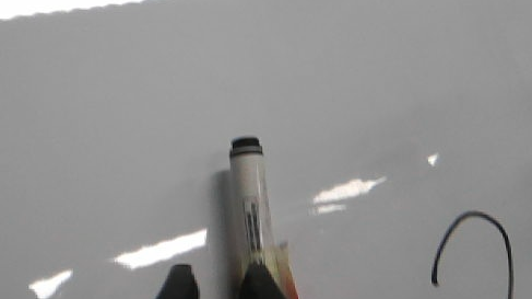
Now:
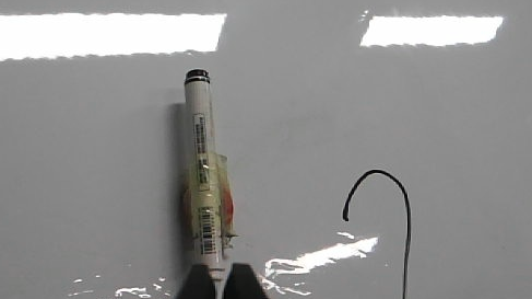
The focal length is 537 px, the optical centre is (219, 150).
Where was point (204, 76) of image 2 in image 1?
[254, 145]
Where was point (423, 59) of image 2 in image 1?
[522, 49]
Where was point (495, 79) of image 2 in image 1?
out of view
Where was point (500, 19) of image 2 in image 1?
out of view
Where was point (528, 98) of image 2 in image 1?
out of view
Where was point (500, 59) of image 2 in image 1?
out of view
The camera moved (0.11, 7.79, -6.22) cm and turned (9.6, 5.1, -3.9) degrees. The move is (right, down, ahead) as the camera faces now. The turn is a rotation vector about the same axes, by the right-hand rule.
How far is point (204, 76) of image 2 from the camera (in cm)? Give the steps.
Same point in image 1: (254, 145)
Lens distortion: small
Without the rotation = (254, 145) rotated by (-9.6, -5.1, 3.9) degrees = (203, 236)
Shift in y = 236 - 76 = 160 px
Pixels from centre = 236 - 150 = 86 px
Depth = (focal length × move down - pixels from centre × move ahead) / shift = (537 × 7.79 - 86 × (-6.22)) / 160 = (4183.23 - (-534.92)) / 160 = 4718.15 / 160 = 29.5 cm
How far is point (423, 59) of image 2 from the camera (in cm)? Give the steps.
Same point in image 1: (522, 49)
Lens distortion: small
Without the rotation = (522, 49) rotated by (-9.6, -5.1, 3.9) degrees = (461, 160)
Shift in y = 160 - 59 = 101 px
Pixels from centre = 160 - 150 = 10 px
Depth = (focal length × move down - pixels from centre × move ahead) / shift = (537 × 7.79 - 10 × (-6.22)) / 101 = (4183.23 - (-62.2)) / 101 = 4245.43 / 101 = 42.0 cm
